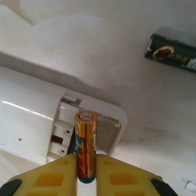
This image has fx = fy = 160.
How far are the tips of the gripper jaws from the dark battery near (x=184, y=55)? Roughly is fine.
It's 7 centimetres.
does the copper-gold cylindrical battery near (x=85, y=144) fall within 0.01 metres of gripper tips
No.
